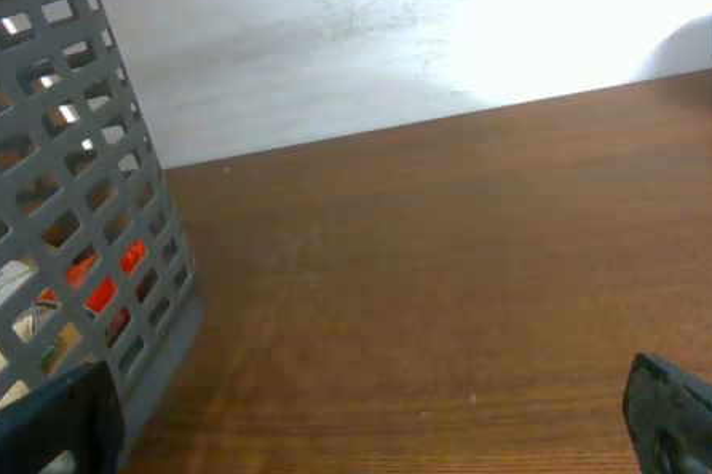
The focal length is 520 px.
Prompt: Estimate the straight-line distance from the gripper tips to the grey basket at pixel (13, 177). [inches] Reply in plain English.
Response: Roughly 8.6 inches.

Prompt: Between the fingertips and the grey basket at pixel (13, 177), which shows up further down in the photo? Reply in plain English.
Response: In the photo, the fingertips appear further down.

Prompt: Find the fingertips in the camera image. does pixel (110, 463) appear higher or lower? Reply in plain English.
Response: Pixel (110, 463) is lower in the camera image.

